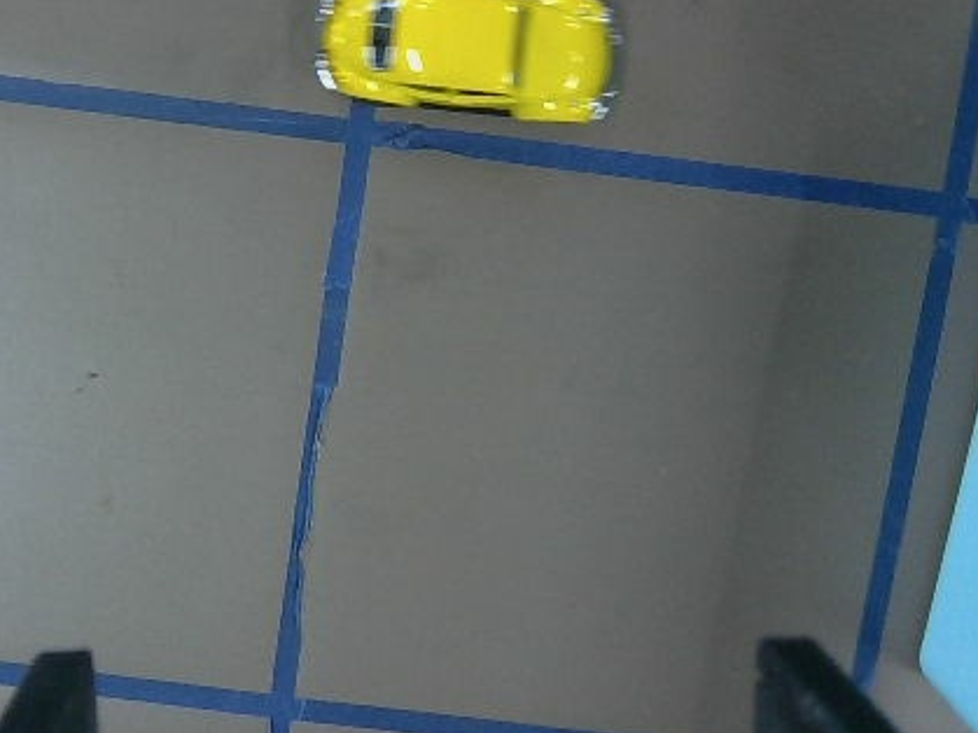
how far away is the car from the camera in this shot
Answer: 40.7 cm
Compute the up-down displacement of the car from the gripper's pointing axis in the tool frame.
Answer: 11.7 cm up
